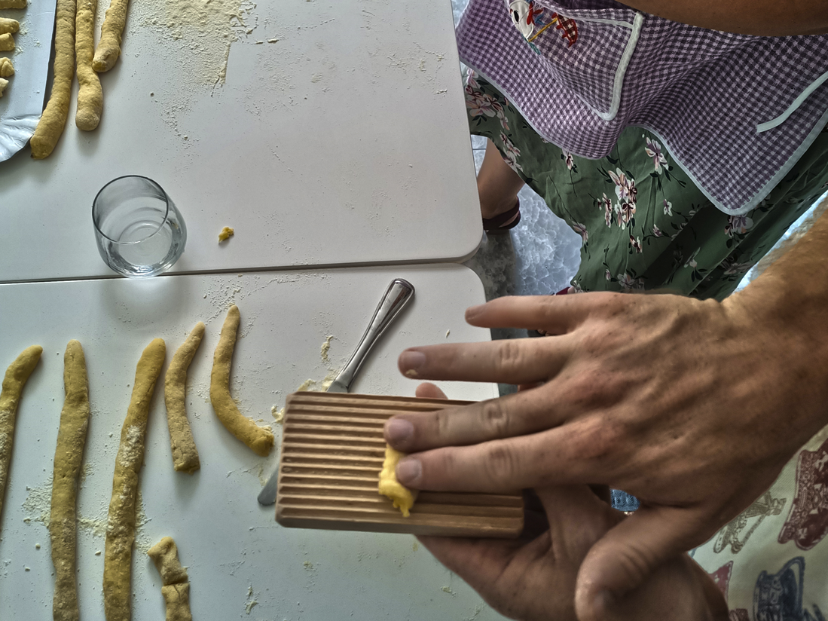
Question: Which is farther out, the second wooden gnocchi board at (353,475) or the butter knife at (359,359)?
Answer: butter knife

Question: Does the clear drinking glass at (138,227) measure less than 0.03 m from side to side? (yes/no)
Answer: No

Question: What length does the butter knife at (359,359) have? Measure in m. Leave out the unit.
Answer: 0.215

